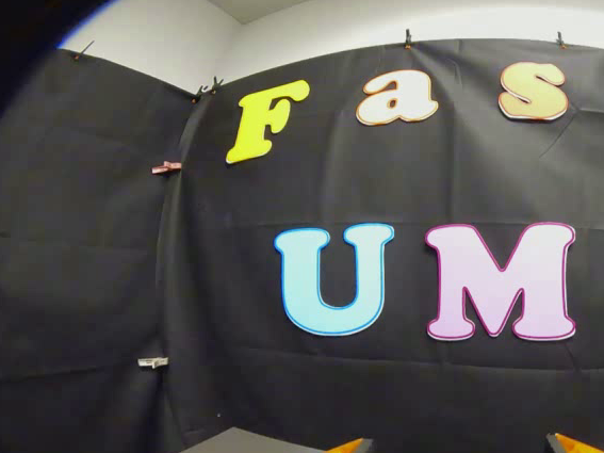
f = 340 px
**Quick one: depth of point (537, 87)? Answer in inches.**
25.4 inches

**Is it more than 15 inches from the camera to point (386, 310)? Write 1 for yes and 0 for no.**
1

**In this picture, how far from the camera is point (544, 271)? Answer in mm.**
553 millimetres

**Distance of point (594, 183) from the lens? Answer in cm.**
53.8 centimetres

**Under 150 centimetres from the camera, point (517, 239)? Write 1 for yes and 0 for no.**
1

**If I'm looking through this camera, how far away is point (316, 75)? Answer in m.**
0.985 metres

